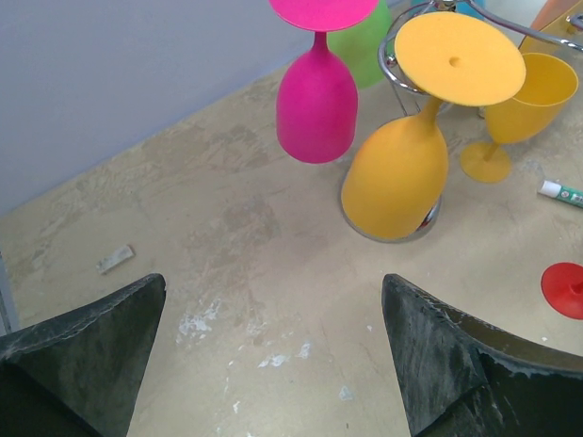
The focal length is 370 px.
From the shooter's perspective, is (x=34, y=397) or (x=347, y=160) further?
(x=347, y=160)

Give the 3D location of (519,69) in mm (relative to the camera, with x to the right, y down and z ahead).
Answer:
(130, -85, 206)

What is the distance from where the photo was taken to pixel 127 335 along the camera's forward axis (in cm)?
11.4

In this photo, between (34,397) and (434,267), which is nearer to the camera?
(34,397)

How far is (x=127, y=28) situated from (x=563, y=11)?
1.852 ft

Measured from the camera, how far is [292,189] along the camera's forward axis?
574mm

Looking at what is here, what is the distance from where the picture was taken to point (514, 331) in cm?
45.1

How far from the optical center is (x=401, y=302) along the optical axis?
0.124m

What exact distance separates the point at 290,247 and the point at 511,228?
314 millimetres

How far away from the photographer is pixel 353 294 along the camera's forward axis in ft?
1.616

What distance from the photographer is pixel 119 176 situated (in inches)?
24.38

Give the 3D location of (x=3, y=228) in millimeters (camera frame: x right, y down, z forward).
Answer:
(-473, 16, 596)

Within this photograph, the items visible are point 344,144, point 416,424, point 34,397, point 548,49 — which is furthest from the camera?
point 548,49

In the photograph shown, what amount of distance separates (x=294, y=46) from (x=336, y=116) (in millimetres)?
442

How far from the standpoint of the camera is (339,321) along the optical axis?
0.478 m

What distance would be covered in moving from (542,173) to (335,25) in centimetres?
47.0

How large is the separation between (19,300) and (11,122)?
10.14 inches

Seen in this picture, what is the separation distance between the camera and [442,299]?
1.568 ft

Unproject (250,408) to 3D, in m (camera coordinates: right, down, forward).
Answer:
(-0.051, 0.231, 0.442)

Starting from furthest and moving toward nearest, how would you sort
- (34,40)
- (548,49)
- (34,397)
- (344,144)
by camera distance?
(548,49) > (34,40) > (344,144) > (34,397)

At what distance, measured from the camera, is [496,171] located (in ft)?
1.805

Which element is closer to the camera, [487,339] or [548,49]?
[487,339]

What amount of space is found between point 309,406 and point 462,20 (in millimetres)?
417
